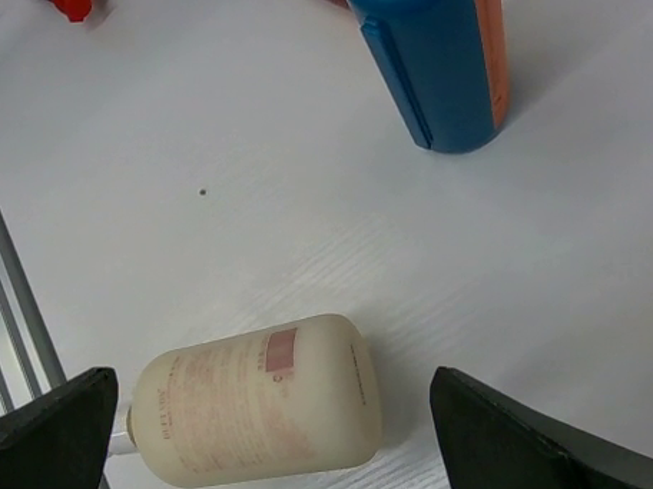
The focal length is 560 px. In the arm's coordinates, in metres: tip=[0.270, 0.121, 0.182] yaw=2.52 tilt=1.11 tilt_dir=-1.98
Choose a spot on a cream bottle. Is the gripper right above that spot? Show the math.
Cream bottle: pixel (277, 402)
Going straight down, the gripper lands at: (398, 400)
Gap right in the image ≈ -0.040 m
Gap up in the image ≈ -0.003 m
Image right, in the arm's axes = (cos(yaw), sin(yaw)) = (cos(2.52), sin(2.52)) = (-0.813, 0.582)
Image up, in the arm's axes = (-sin(yaw), cos(yaw)) = (-0.582, -0.813)
Move = gap right × image right + gap up × image up = -0.040 × (-0.813, 0.582) + (-0.003) × (-0.582, -0.813) = (0.034, -0.021) m
Target = tip + move = (0.270, 0.121) + (0.034, -0.021) = (0.304, 0.100) m
Length of the move = √(0.034² + (-0.021)²) = 0.040 m
Lined up (within 0.02 m)? 0.040 ≥ 0.02, so no
